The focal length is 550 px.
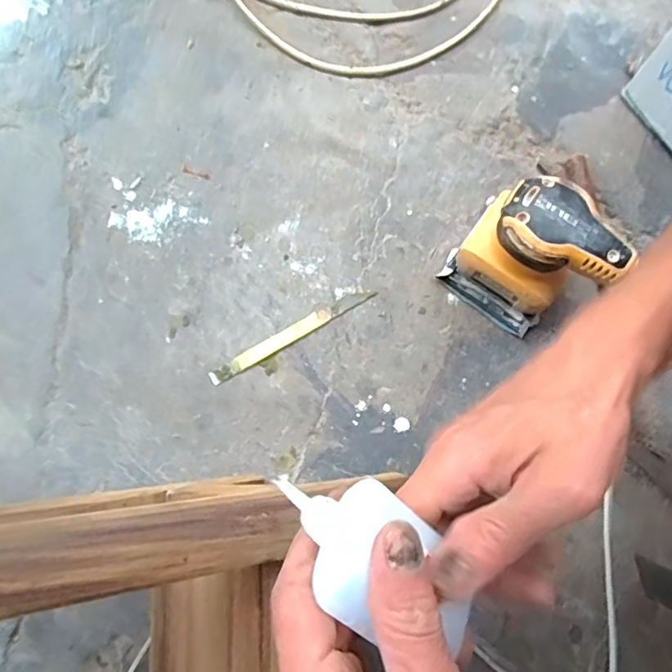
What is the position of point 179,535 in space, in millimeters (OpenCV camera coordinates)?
(-73, 93, 254)

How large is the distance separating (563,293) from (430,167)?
0.626 ft

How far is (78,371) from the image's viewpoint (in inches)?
20.83

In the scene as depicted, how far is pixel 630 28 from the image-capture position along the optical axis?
617 millimetres

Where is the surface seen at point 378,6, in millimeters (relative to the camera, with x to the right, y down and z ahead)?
(49, -375, 624)

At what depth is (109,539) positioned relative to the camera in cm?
23.7

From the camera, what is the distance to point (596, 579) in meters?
0.49

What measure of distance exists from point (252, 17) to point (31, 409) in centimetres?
47.4

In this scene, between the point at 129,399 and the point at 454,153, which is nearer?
the point at 129,399

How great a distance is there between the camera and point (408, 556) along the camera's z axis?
0.627 feet

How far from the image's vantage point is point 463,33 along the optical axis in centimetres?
61.5

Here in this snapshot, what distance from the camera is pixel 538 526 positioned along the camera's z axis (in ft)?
0.70

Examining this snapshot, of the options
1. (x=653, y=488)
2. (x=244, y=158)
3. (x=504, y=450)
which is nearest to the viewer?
(x=504, y=450)

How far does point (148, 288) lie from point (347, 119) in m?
0.28

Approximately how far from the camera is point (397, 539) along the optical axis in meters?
0.19

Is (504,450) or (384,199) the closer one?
(504,450)

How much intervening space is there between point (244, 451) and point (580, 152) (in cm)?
47.1

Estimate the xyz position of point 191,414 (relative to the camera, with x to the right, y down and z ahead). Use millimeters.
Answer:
(-138, 75, 523)

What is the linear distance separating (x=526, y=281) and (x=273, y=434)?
10.77 inches

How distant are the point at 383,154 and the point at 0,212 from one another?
0.40m

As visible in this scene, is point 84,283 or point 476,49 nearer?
point 84,283

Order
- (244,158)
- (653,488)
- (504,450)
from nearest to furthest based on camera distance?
1. (504,450)
2. (653,488)
3. (244,158)

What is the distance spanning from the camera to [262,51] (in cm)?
60.8
